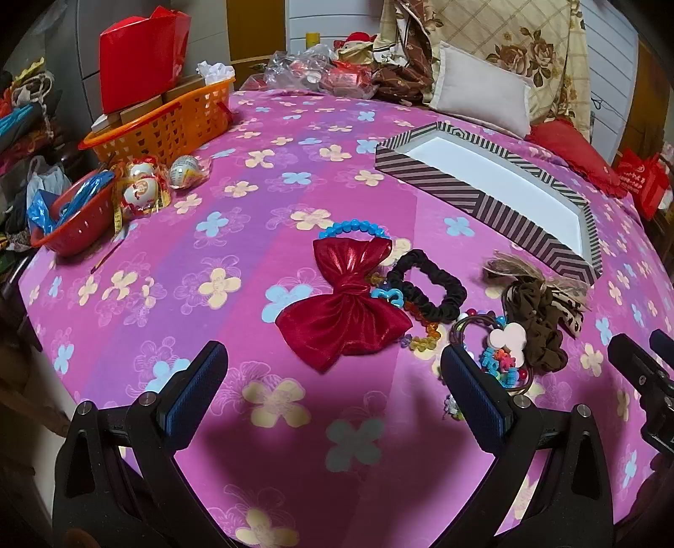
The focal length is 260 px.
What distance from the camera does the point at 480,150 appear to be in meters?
0.39

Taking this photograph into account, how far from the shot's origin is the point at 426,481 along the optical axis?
113mm

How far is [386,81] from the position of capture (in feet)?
2.35

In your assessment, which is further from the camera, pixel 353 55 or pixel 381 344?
pixel 353 55

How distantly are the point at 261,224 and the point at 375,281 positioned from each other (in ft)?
0.43

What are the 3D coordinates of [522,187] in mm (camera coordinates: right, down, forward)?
(321, -150, 335)

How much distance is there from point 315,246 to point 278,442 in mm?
148

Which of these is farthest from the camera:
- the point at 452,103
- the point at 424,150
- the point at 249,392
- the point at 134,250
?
the point at 452,103

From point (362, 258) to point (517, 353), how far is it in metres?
0.14

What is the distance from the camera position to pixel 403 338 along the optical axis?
173mm

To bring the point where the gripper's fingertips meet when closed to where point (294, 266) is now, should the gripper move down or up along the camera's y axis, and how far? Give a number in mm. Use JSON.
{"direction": "up", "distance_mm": 43}

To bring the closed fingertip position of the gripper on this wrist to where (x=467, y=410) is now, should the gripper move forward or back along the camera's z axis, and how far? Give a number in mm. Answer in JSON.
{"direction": "back", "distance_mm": 51}

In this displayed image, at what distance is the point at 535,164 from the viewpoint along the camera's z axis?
0.43 metres

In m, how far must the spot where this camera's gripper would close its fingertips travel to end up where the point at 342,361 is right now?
0.04

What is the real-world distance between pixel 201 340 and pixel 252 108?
1.981 ft

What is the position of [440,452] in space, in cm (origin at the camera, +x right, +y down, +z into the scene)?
(6.8, 11.1, 12.5)

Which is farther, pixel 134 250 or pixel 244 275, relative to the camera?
pixel 134 250

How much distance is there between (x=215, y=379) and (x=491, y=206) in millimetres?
297

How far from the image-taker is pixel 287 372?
0.16 metres

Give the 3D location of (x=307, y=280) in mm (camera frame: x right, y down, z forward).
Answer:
(-21, 3, 212)

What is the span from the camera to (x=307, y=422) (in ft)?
0.46

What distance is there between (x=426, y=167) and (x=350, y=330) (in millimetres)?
222

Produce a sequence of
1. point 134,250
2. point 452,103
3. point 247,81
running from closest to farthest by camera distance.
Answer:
point 134,250, point 452,103, point 247,81

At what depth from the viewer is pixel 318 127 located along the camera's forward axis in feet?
1.49

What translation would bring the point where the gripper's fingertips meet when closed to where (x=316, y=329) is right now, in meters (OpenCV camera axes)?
(-0.010, -0.001, 0.031)

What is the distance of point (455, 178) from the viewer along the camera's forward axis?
25.8 centimetres
